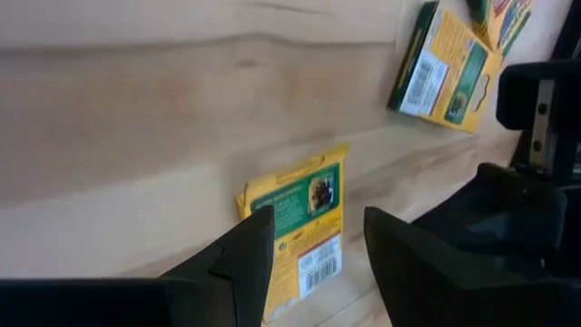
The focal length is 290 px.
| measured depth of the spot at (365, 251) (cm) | 25.9 |
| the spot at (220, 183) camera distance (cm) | 14.5 |
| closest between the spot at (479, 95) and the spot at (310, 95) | spot at (310, 95) |
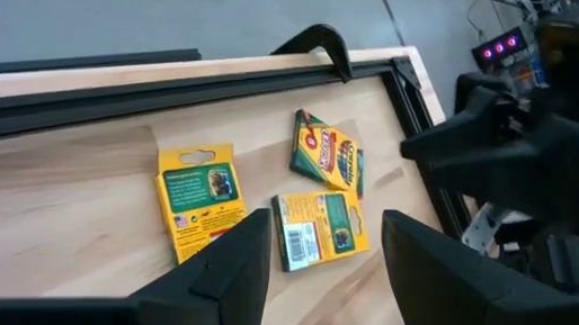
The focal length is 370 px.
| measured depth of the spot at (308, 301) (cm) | 34.7 |
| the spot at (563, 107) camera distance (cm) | 21.7 |
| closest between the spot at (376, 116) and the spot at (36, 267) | spot at (36, 267) |
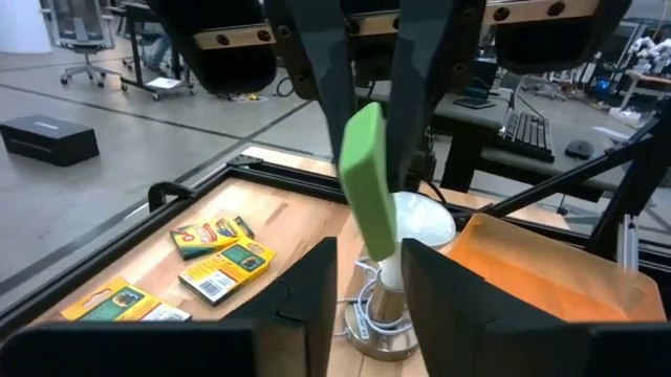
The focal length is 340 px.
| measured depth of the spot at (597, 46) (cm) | 13.9 |
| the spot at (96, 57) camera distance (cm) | 442.3 |
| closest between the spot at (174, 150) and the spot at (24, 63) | spot at (174, 150) |
